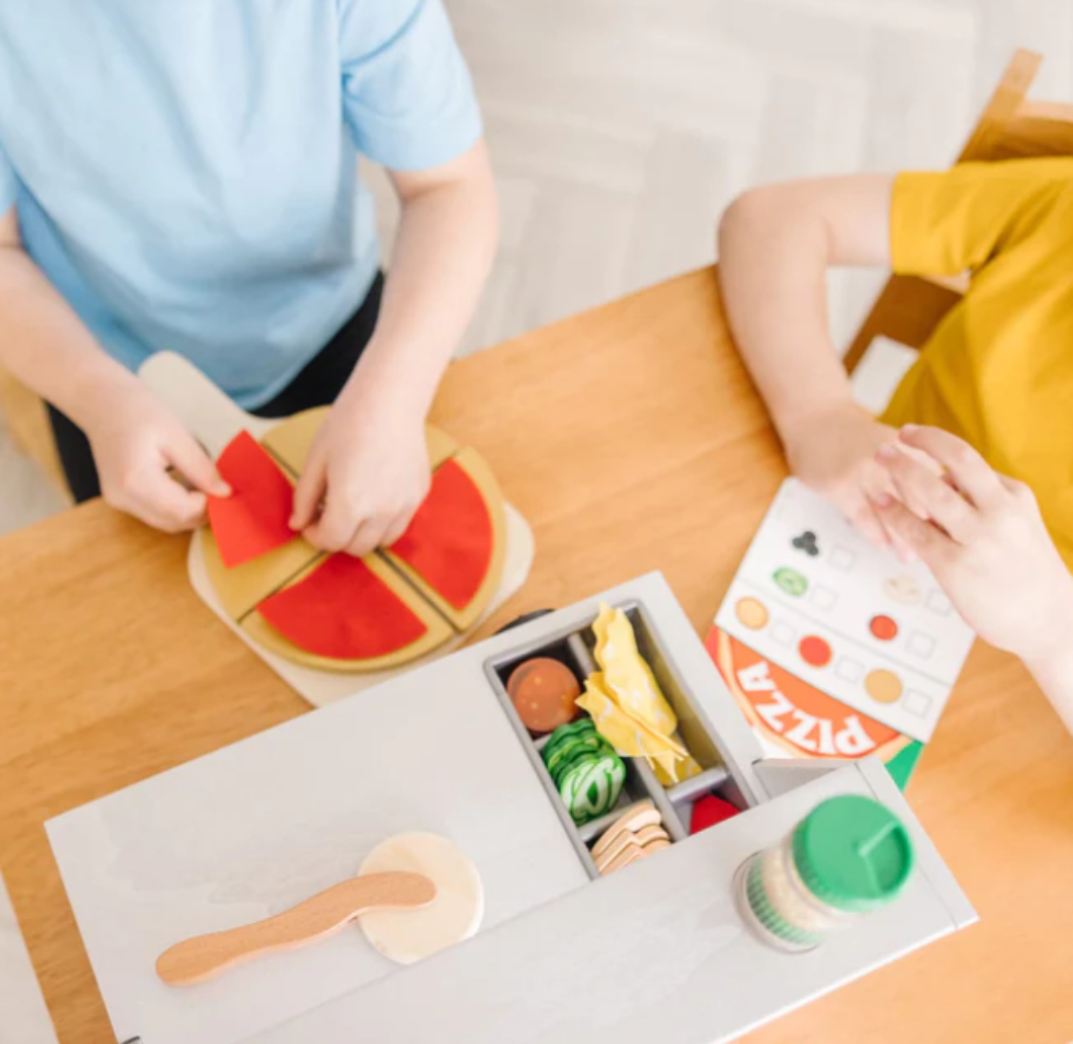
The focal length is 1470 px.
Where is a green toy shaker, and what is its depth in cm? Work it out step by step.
Position in the image: (825, 872)
Edge pixels: (748, 921), (903, 824)
Size in pixels = √((903 - 748)² + (921 - 824)²) = 183 px
Real size ≈ 8.5 cm
Distance from the camera = focal length · real size / size in pixels = 1470 · 8.5 / 183 = 68.3 cm
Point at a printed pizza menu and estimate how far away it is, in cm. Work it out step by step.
Position in the image: (835, 641)
Edge pixels: (760, 527), (916, 761)
Size in pixels = √((916 - 760)² + (761 - 527)²) = 281 px
Real size ≈ 20.1 cm
Distance from the camera = focal length · real size / size in pixels = 1470 · 20.1 / 281 = 105.1 cm
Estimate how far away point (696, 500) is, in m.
1.10
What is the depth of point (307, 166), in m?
1.17
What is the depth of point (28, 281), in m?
1.12
